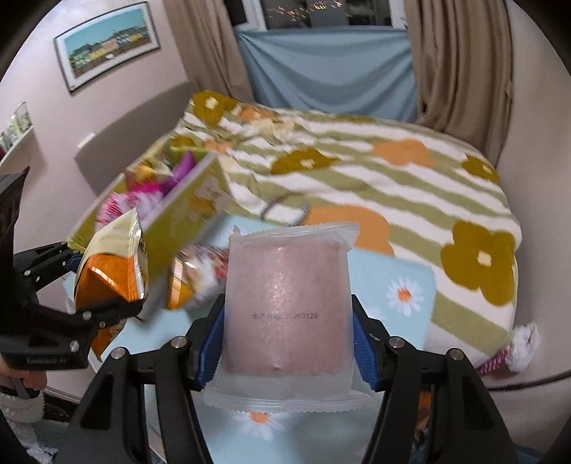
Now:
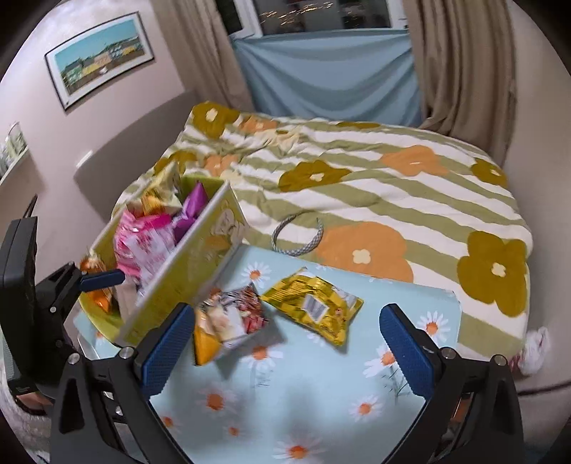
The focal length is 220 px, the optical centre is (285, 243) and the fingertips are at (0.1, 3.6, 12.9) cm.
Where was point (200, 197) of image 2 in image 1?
[188, 164]
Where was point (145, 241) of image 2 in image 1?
[132, 200]
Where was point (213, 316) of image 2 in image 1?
[188, 266]
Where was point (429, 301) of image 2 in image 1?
[404, 269]
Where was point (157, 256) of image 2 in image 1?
[142, 216]
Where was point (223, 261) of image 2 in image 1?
[206, 225]
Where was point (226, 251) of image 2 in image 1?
[209, 216]
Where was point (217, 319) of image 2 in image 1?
[191, 269]
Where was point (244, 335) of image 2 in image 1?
[215, 286]
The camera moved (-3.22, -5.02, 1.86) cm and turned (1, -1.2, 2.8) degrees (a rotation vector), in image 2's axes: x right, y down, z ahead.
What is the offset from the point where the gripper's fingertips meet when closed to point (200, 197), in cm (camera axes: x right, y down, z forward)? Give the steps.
In image 1: (188, 164)
Lens distortion: too large to triangulate
Depth by eye ~ 32.8 cm
Right of the camera ~ -13.7 cm
Down from the camera ~ -7.3 cm
Offset = (right, down, depth) - fingertips = (-13.7, -7.3, 32.8) - (0.1, 3.6, 12.9) = (-13.8, -10.9, 19.9) cm
Between the fingers? no
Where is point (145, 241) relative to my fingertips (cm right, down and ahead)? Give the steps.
In image 1: (132, 200)
Lens distortion: too large to triangulate
Depth by eye ~ 27.0 cm
Right of the camera ~ -20.4 cm
Down from the camera ~ -0.2 cm
Offset = (right, down, depth) - fingertips = (-20.4, -0.2, 27.0) - (0.1, 3.6, 12.9) = (-20.5, -3.8, 14.1) cm
Between the fingers? no
